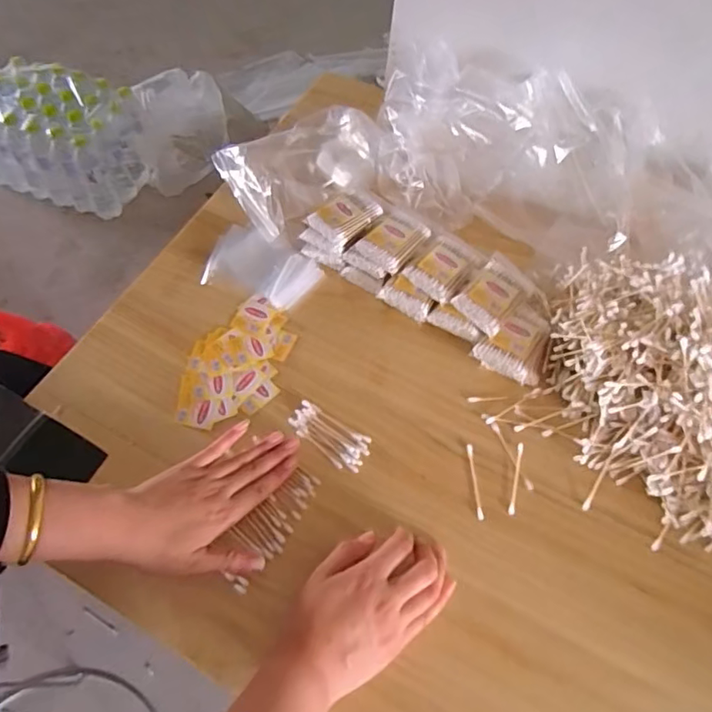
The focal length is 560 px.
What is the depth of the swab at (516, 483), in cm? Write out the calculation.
Endpoints: (521, 441), (512, 516)
True size ≈ 7.3 cm
Apparent size = √((521 − 512)² + (516 − 441)²) = 76 px
Distance = focal length × true size ÷ apparent size = 560 × 7.3 ÷ 76 = 53.8 cm
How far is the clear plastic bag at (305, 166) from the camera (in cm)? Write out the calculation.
Endpoints: (240, 207), (376, 123)
True size ≈ 21.1 cm
Apparent size = √((376 − 240)² + (207 − 123)²) = 160 px
Distance = focal length × true size ÷ apparent size = 560 × 21.1 ÷ 160 = 73.8 cm
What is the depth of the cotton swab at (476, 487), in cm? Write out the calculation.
Endpoints: (468, 443), (481, 521)
True size ≈ 7.6 cm
Apparent size = √((481 − 468)² + (521 − 443)²) = 79 px
Distance = focal length × true size ÷ apparent size = 560 × 7.6 ÷ 79 = 53.9 cm
